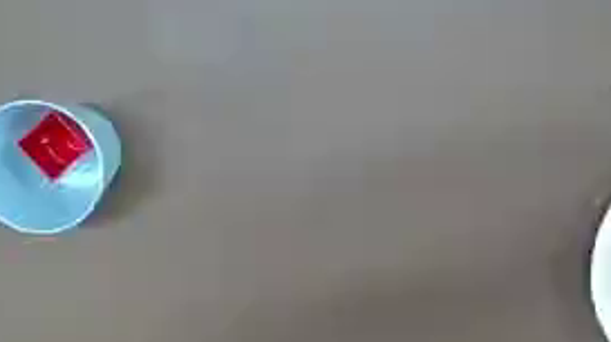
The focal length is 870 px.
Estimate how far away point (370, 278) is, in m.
0.596
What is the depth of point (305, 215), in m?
0.583
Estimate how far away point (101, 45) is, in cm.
55.0
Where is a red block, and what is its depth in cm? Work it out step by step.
Pixel: (52, 148)
Opposite edges: (35, 164), (76, 123)
Size in the image = √((76 - 35)² + (164 - 123)²) = 58 px
Real size ≈ 3.6 cm
Depth = focal length · real size / size in the image = 870 · 3.6 / 58 = 54.0 cm
